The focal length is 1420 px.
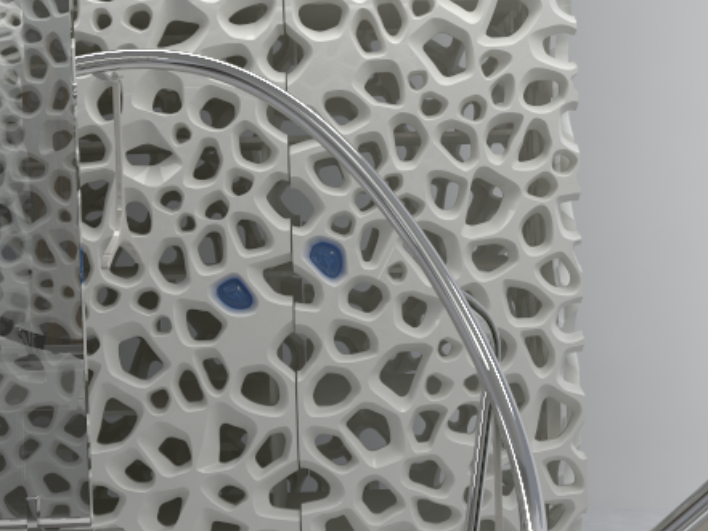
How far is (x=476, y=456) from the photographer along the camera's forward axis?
12.4 feet

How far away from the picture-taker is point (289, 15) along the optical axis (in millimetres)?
4851

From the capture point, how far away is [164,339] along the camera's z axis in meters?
4.90

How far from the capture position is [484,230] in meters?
4.91

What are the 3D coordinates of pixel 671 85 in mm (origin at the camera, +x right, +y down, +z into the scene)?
(1598, -904, 7135)

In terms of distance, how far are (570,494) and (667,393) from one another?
2.42m

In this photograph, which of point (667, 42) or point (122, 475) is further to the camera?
point (667, 42)

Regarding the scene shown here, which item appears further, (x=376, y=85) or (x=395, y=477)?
(x=376, y=85)

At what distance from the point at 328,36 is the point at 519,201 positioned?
0.87 metres

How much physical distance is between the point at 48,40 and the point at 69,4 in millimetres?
78

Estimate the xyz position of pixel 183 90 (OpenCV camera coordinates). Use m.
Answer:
(-0.58, -0.60, 4.86)

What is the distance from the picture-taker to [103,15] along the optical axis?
204 inches

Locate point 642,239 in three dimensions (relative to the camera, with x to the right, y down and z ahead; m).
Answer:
(1.46, -0.13, 7.17)

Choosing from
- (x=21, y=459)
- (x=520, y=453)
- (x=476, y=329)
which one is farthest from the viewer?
(x=476, y=329)

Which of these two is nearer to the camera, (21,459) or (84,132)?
(21,459)

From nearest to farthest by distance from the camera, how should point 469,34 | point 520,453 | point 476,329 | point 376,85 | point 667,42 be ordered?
point 520,453 → point 476,329 → point 469,34 → point 376,85 → point 667,42

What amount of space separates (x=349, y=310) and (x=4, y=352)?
2367mm

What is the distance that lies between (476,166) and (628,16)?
2.60 m

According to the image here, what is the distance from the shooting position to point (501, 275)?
4899 millimetres

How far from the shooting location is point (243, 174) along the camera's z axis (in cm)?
491

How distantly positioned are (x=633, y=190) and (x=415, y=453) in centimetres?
273

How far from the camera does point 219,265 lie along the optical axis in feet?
16.2

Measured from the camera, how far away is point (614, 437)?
7.22m
